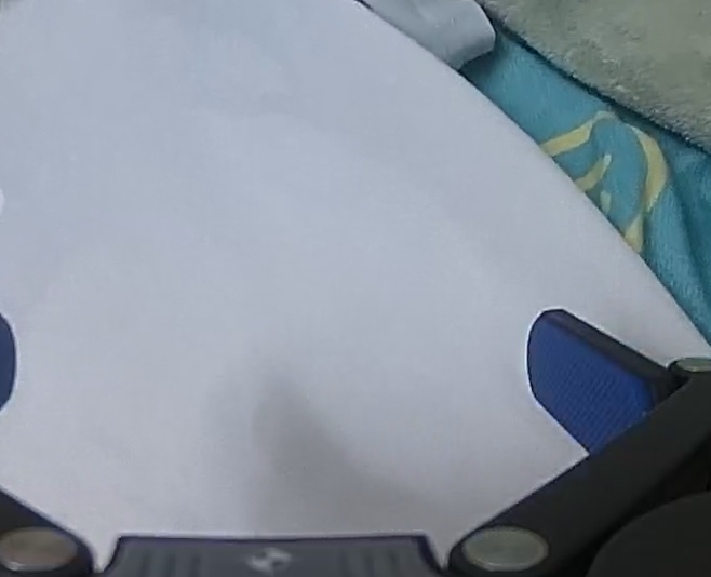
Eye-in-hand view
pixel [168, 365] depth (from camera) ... 23 centimetres
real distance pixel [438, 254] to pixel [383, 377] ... 4 centimetres
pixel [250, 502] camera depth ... 20 centimetres
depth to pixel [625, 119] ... 25 centimetres
